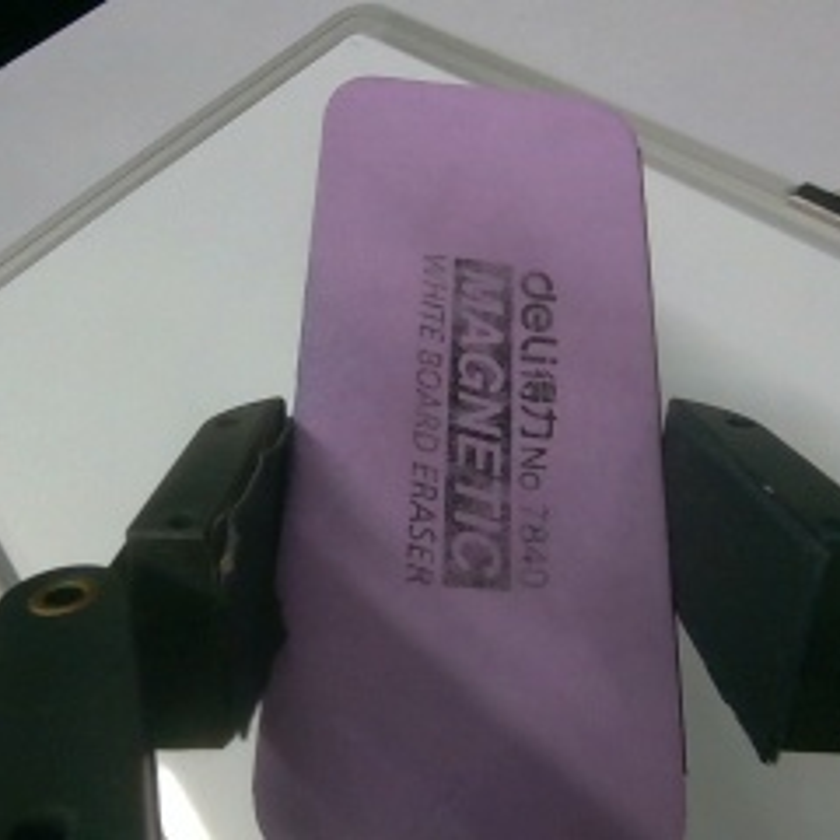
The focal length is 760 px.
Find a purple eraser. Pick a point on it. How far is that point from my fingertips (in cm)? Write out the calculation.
Where the fingertips would meet: pixel (457, 464), depth ~ 11.2 cm
Purple eraser: pixel (474, 715), depth ~ 8.3 cm
Forward = object depth - fingertip depth = 8.3 - 11.2 = -2.9 cm
Right of the fingertips ~ 0.0 cm
Down from the fingertips ~ 2.6 cm
Straight-line distance = sqrt(forward**2 + right**2 + down**2) = sqrt((-2.9)**2 + 0.0**2 + 2.6**2) = 3.9 cm
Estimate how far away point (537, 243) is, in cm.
10.2
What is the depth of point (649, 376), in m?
0.097
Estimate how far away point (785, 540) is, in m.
0.071
